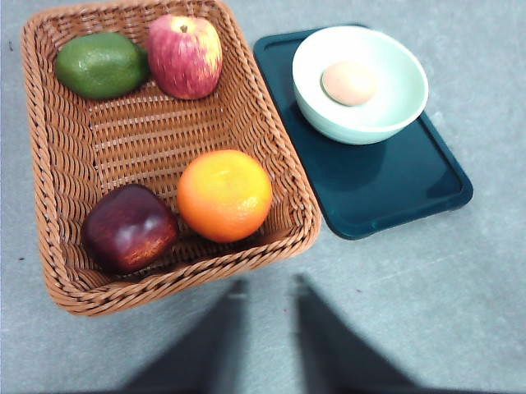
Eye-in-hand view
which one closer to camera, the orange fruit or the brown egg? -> The orange fruit is nearer the lens.
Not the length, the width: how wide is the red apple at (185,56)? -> My estimate is 6.7 centimeters.
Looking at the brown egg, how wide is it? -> The brown egg: about 6.2 centimeters.
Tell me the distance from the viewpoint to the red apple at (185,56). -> Approximately 33.3 centimeters.
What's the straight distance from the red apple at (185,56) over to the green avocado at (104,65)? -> Looks like 7.4 centimeters.
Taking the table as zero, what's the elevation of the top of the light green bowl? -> It reaches 6.0 centimeters.
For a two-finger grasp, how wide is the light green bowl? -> It's about 13.4 centimeters across.
